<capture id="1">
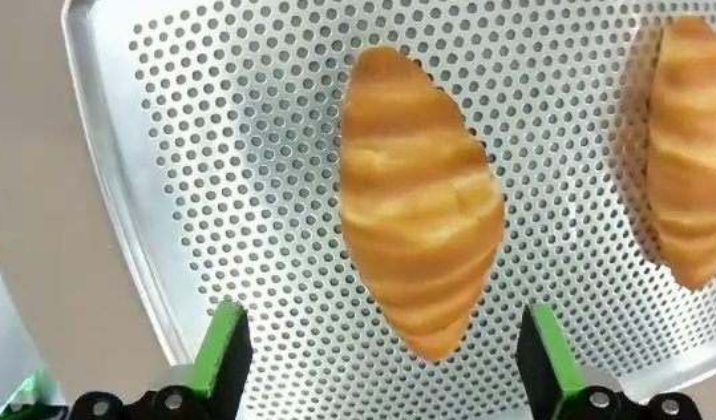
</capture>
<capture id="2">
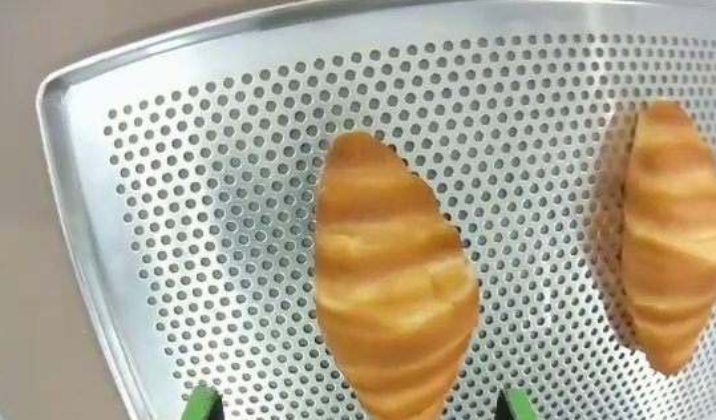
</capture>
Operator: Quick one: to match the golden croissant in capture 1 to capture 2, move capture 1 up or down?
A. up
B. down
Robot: B
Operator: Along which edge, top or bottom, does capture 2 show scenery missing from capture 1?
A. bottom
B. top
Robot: B
